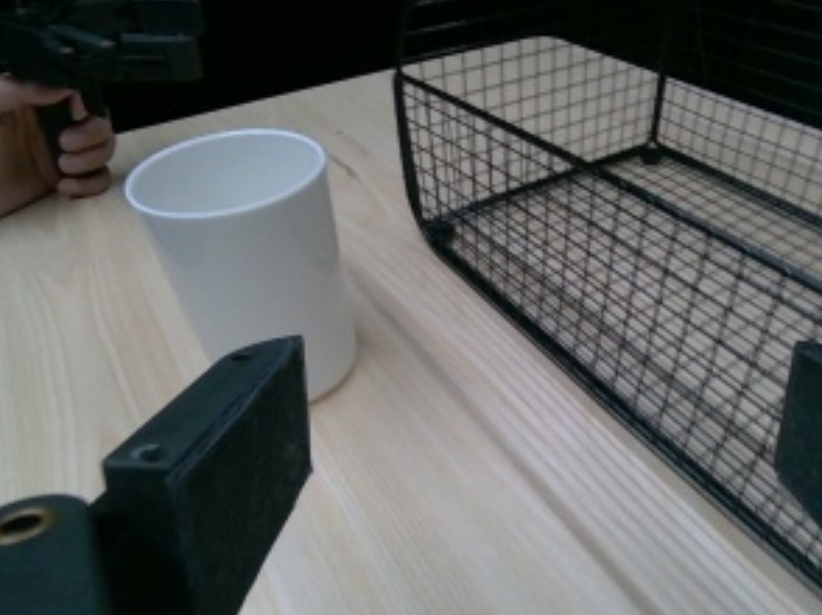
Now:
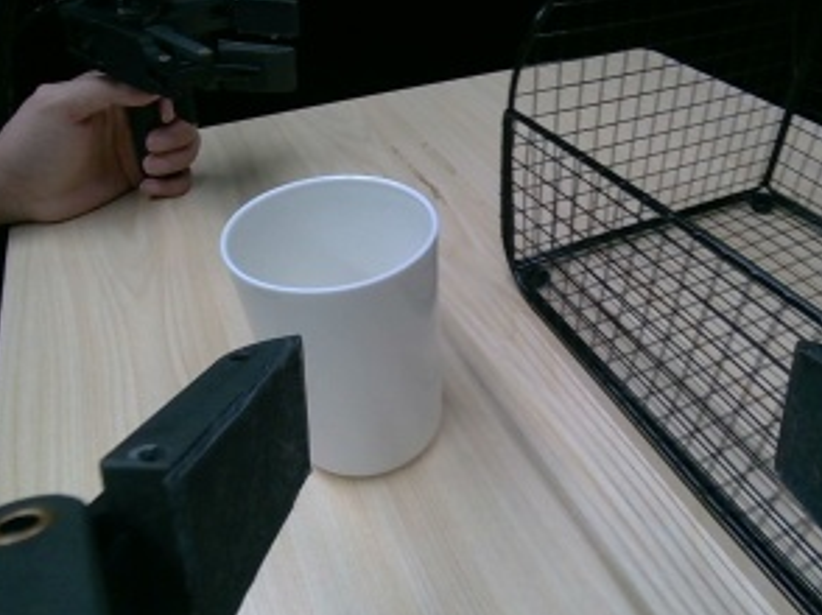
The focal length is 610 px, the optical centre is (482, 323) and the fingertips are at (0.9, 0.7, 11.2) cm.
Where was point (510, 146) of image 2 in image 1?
[403, 108]
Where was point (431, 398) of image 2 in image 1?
[345, 337]
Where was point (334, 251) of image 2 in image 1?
[226, 189]
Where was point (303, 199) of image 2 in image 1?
[203, 153]
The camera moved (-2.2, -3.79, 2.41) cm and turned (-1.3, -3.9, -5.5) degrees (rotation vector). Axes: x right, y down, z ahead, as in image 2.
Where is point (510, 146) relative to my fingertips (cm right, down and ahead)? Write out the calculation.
In image 1: (403, 108)
Lens distortion: small
With the camera's turn undone = (403, 108) rotated by (1.3, 3.9, 5.5) degrees = (466, 89)
Parallax in y = 89 - 146 = -57 px
Pixels from centre = 89 - 323 = -234 px
Depth = (focal length × move down - pixels from centre × move ahead) / parallax = (610 × (-3.79) - (-234) × 2.41) / (-57) = (-2311.9 - (-563.94)) / (-57) = -1747.96 / (-57) = 30.7 cm
Right of the camera = (x - centre x) × depth / focal length = (510 - 482) × 30.7 / 610 = 1.4 cm
Down from the camera = (y - centre y) × depth / focal length = (146 - 323) × 30.7 / 610 = -8.9 cm
Offset = (right, down, depth) - fingertips = (1.4, -8.9, 30.7) - (0.9, 0.7, 11.2) = (0.5, -9.6, 19.5) cm
Between the fingers? no
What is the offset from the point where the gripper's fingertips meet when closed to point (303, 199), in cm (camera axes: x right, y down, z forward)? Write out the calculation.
In image 1: (203, 153)
Lens distortion: small
With the camera's turn undone = (203, 153) rotated by (1.3, 3.9, 5.5) degrees = (268, 119)
Parallax in y = 119 - 199 = -80 px
Pixels from centre = 119 - 323 = -204 px
Depth = (focal length × move down - pixels from centre × move ahead) / parallax = (610 × (-3.79) - (-204) × 2.41) / (-80) = (-2311.9 - (-491.64)) / (-80) = -1820.26 / (-80) = 22.8 cm
Right of the camera = (x - centre x) × depth / focal length = (303 - 482) × 22.8 / 610 = -6.7 cm
Down from the camera = (y - centre y) × depth / focal length = (199 - 323) × 22.8 / 610 = -4.6 cm
Offset = (right, down, depth) - fingertips = (-6.7, -4.6, 22.8) - (0.9, 0.7, 11.2) = (-7.6, -5.3, 11.6) cm
Between the fingers? no
